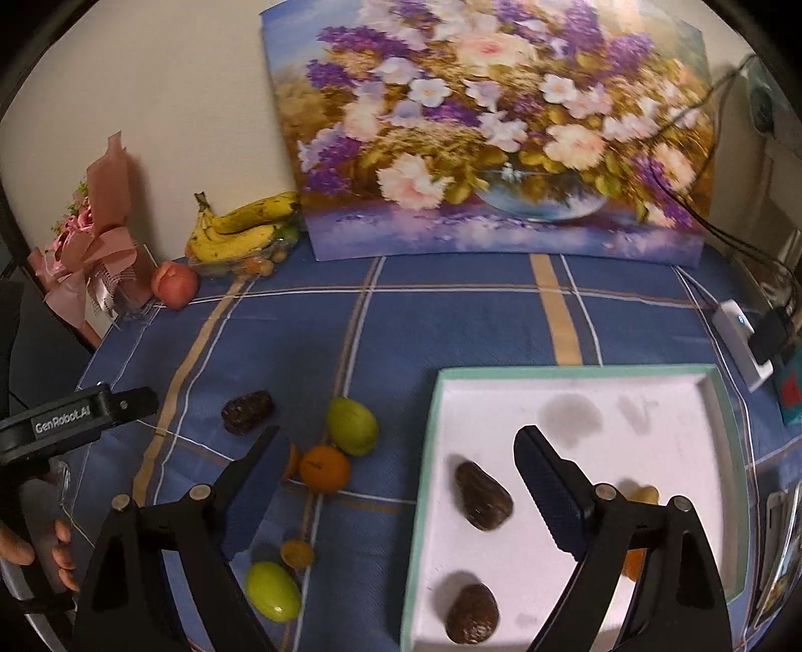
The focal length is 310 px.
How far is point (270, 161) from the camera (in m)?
0.386
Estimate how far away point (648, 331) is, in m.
0.250
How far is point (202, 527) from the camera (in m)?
0.054
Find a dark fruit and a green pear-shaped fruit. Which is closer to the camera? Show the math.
Dark fruit: at (485, 501), depth: about 17.1 cm
Green pear-shaped fruit: at (352, 424), depth: about 22.3 cm
Compare the depths: 17.1 < 22.3
Closer to the camera: dark fruit
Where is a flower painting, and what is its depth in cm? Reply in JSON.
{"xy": [438, 125], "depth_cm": 27.5}
